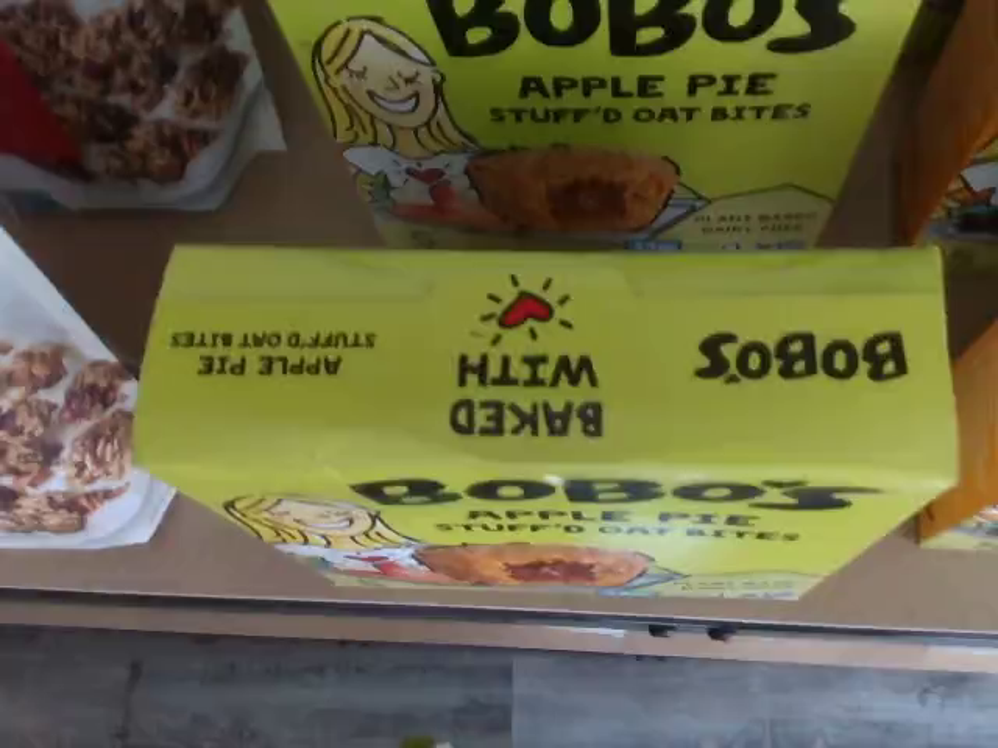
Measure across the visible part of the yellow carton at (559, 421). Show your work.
Real span: about 15.2 cm
Opposite edges: (137, 420), (953, 423)
Span in pixels = sqrt((953 - 137)^2 + (423 - 420)^2) = 816 px
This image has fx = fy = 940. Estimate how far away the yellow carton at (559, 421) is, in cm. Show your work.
Distance from the camera = focal length * real span / span in pixels = 940 * 15.2 / 816 = 17.5 cm
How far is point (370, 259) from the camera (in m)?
0.190
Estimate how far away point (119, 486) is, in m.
0.302
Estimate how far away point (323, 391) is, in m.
0.181
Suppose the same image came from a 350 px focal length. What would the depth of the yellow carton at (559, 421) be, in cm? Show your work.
Distance from the camera = focal length * real span / span in pixels = 350 * 15.2 / 816 = 6.5 cm
